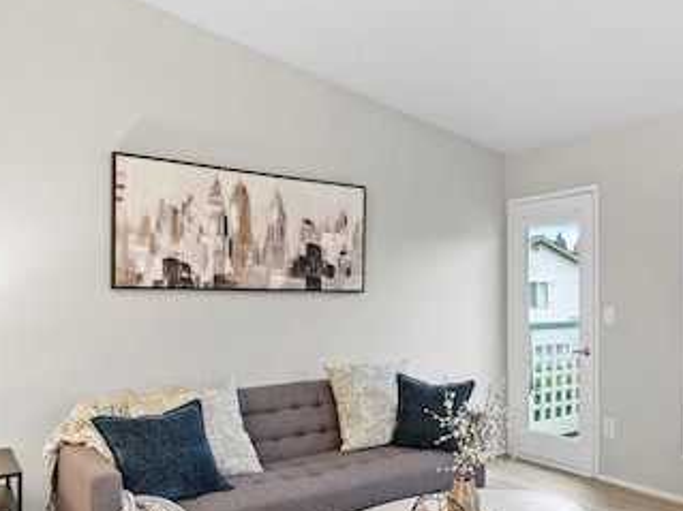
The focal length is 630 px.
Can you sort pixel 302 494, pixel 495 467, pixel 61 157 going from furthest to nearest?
pixel 495 467 → pixel 61 157 → pixel 302 494

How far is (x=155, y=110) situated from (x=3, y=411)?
1676 millimetres

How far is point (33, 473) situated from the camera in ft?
10.9

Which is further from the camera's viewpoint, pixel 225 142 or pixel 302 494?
pixel 225 142

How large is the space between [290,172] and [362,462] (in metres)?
1.82

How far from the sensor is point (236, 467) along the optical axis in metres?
3.19

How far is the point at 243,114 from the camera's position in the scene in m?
3.94

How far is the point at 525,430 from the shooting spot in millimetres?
4718

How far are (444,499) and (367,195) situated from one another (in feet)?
7.85

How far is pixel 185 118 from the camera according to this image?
12.3 ft

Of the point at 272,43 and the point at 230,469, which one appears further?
the point at 272,43

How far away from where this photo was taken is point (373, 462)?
10.9 ft

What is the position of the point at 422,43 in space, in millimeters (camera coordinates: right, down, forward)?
(467, -1157, 3539)

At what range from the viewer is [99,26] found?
3.56 m

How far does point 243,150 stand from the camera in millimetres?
3926

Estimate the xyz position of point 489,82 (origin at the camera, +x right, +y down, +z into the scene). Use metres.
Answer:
(0.91, -1.05, 3.83)

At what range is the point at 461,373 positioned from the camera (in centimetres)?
470

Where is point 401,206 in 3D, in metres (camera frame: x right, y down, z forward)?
(0.45, -0.34, 4.51)

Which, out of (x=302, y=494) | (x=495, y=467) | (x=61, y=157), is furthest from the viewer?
(x=495, y=467)

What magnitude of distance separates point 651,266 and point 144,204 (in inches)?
119

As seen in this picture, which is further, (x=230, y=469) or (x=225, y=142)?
(x=225, y=142)

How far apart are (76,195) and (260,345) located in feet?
4.10

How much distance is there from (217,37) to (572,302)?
2894 mm
